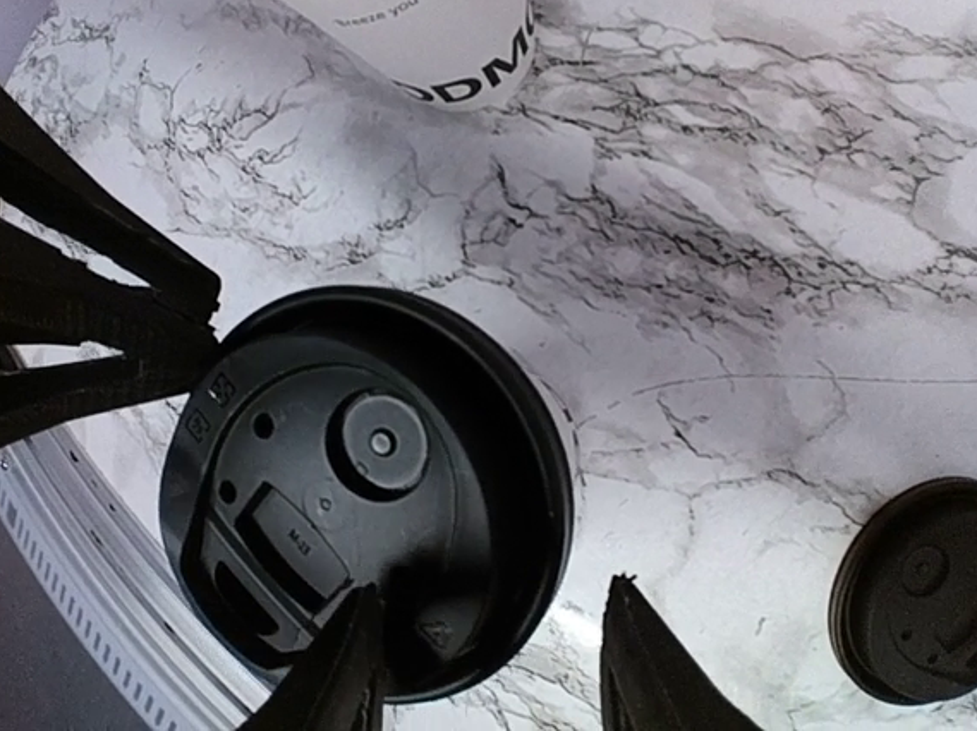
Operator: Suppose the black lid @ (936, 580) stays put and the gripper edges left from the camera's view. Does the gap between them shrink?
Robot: no
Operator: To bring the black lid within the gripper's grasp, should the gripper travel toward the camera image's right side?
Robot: yes
